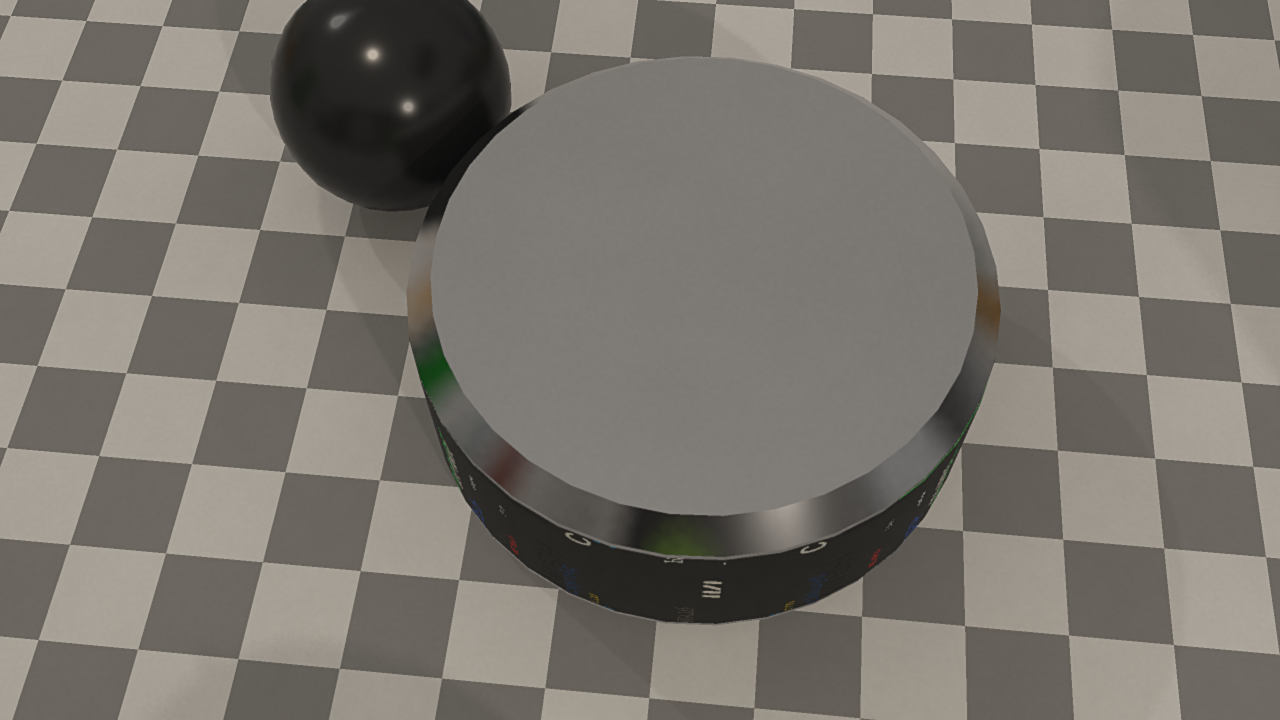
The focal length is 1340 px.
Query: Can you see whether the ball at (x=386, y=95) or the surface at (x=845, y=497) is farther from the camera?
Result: ball at (x=386, y=95)
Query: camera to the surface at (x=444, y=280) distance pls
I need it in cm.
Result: 18.9
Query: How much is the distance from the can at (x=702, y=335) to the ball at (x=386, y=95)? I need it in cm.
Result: 6.4
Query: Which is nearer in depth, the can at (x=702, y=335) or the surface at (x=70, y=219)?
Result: can at (x=702, y=335)
